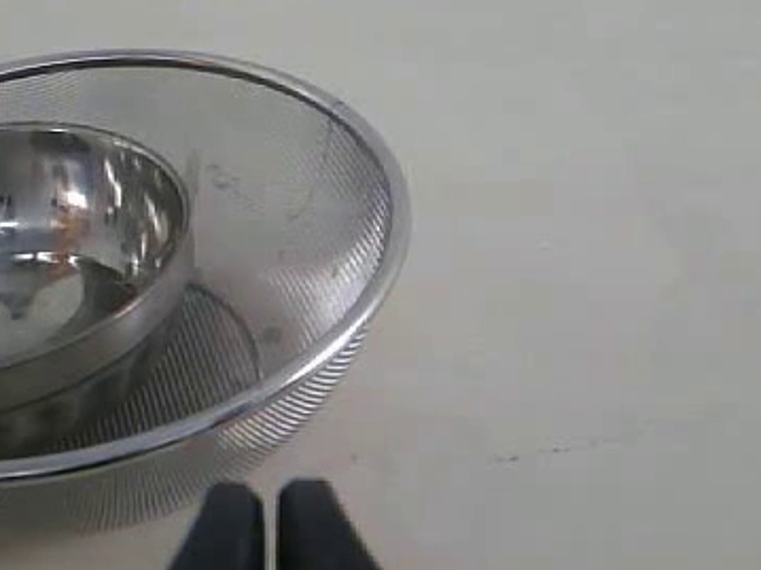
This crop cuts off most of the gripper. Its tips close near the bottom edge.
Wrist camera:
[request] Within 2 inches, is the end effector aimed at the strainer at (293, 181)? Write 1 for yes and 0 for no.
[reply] 1
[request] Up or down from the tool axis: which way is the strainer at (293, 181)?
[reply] The gripper should go down.
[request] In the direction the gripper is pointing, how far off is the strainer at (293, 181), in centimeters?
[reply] Something like 25 centimeters.
